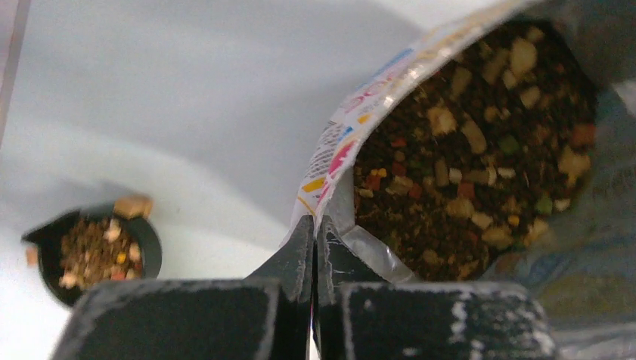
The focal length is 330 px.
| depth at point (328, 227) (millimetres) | 121 |
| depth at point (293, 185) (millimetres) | 400 |
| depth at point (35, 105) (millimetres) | 414 |
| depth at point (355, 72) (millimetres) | 382 |
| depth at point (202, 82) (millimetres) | 395 |
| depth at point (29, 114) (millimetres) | 416 |
